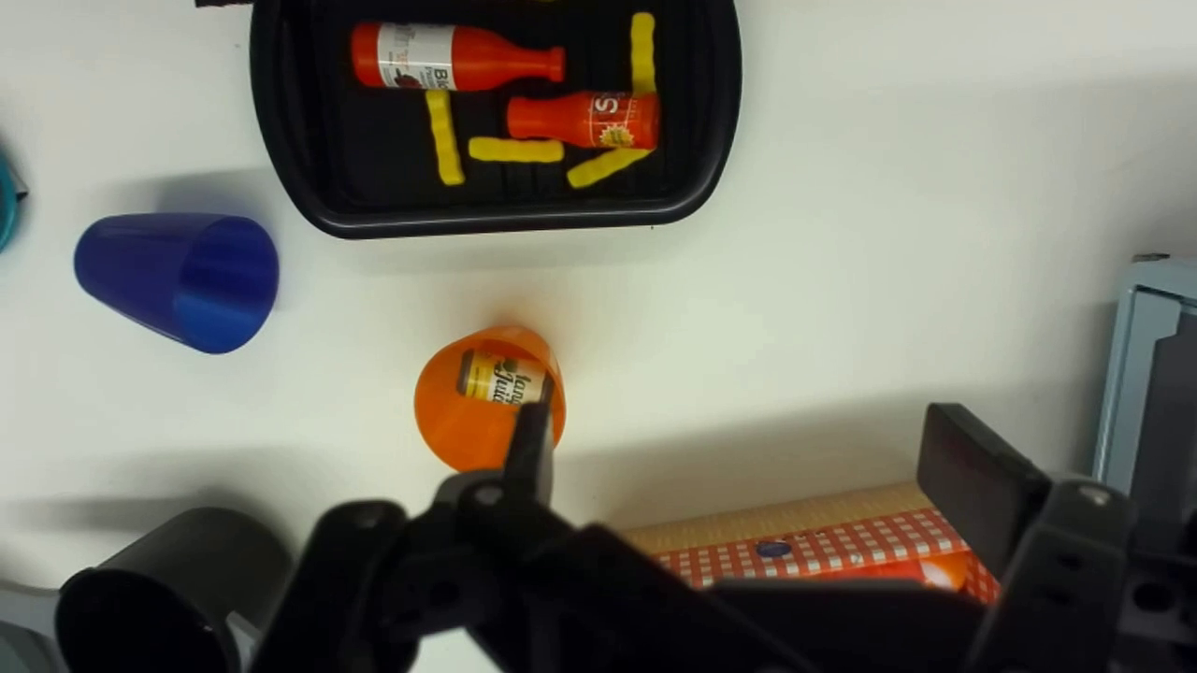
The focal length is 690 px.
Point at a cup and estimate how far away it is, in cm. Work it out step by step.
Position in the image: (457, 421)
Edge pixels: (418, 427), (558, 372)
Size in pixels = √((558 − 418)² + (427 − 372)²) = 150 px
Actual size ≈ 8.1 cm
Depth = focal length × actual size ÷ size in pixels = 690 × 8.1 ÷ 150 = 37.3 cm
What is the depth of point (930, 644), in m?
0.085
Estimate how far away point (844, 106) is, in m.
0.380
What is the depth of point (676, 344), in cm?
42.0
